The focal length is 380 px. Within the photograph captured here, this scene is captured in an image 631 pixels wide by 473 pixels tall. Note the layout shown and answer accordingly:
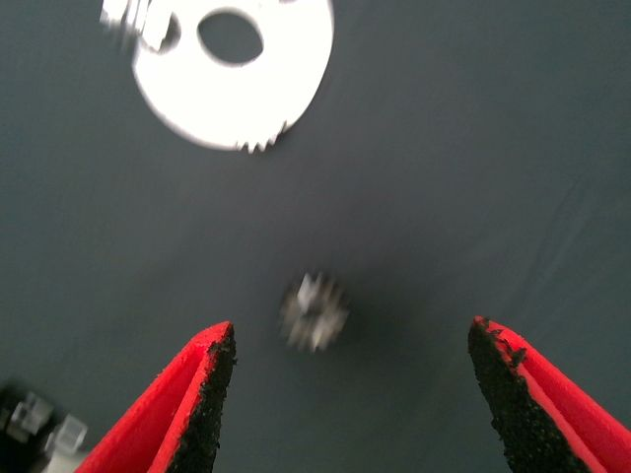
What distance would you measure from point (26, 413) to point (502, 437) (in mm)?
337

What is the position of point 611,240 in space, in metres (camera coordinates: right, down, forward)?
(0.257, 0.009, 0.332)

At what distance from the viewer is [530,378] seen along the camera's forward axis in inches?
2.88

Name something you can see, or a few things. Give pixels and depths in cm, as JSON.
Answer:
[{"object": "larger gear", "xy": [315, 311], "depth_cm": 29.4}, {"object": "plate", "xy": [228, 99], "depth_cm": 26.9}]

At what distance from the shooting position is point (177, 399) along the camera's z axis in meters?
0.074

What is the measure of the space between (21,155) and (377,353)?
0.297 m

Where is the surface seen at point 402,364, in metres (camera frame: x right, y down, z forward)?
(0.066, 0.109, 0.309)

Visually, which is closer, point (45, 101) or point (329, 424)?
point (45, 101)

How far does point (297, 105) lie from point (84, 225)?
0.182 m

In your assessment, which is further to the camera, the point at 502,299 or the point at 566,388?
the point at 502,299

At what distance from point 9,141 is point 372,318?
288mm

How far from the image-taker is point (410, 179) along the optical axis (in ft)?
0.962

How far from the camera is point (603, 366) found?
34.3cm

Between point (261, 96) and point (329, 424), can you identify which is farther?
point (329, 424)

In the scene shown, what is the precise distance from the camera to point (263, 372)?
29.2cm

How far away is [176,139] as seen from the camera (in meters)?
0.274

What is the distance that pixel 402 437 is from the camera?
31.5cm

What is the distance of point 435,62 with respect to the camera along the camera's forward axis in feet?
0.927
